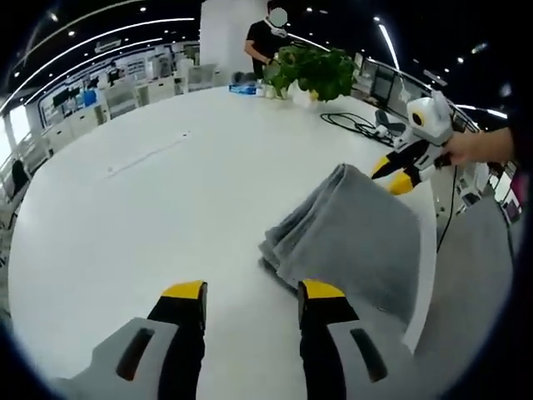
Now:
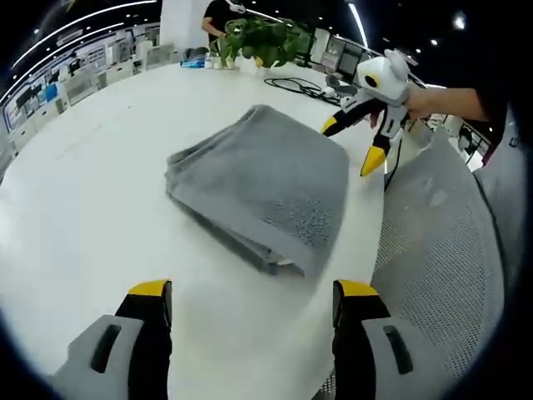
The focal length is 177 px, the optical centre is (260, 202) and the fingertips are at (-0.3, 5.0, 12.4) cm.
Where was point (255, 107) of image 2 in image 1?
[343, 170]
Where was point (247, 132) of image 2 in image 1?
[342, 200]
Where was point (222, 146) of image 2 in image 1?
[322, 217]
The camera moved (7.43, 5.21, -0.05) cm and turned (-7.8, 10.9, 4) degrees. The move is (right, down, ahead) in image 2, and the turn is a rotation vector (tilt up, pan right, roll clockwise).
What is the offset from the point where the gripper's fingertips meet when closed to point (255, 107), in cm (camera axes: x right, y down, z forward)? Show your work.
In image 1: (343, 170)
Lens distortion: too large to triangulate
Estimated depth ~ 22.9 cm
Right of the camera ~ -0.7 cm
Down from the camera ~ -13.6 cm
From the fingertips = (right, down, depth) - fingertips = (-0.7, -13.6, 22.9) - (-0.3, 5.0, 12.4) = (-0.4, -18.6, 10.5) cm
Would the fingertips close on that exact spot? no
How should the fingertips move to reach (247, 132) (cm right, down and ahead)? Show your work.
In image 1: (342, 200)
Lens distortion: too large to triangulate
Estimated depth ~ 20.6 cm
Right of the camera ~ -1.6 cm
Down from the camera ~ -8.6 cm
From the fingertips = (right, down, depth) - fingertips = (-1.6, -8.6, 20.6) - (-0.3, 5.0, 12.4) = (-1.3, -13.6, 8.2) cm
Would the fingertips close on that exact spot? no
